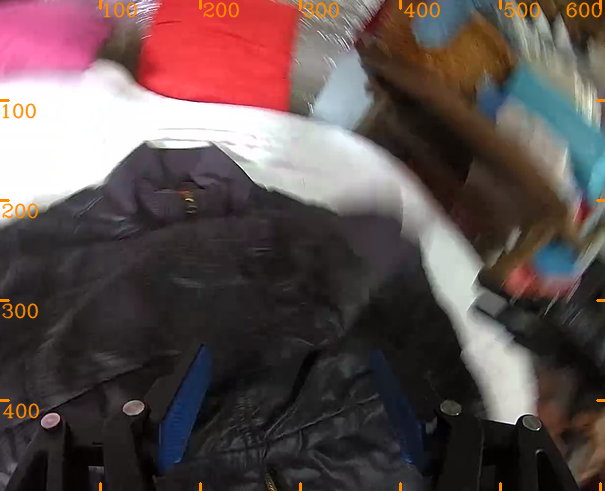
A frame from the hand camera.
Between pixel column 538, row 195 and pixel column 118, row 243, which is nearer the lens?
Pixel column 118, row 243.
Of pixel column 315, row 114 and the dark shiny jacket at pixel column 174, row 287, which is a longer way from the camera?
Pixel column 315, row 114.
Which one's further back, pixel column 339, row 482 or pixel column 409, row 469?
Pixel column 409, row 469.
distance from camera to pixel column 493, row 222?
About 0.697m.
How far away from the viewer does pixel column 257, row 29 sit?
About 0.641m.
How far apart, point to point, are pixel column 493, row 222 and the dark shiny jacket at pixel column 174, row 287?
About 0.789m.
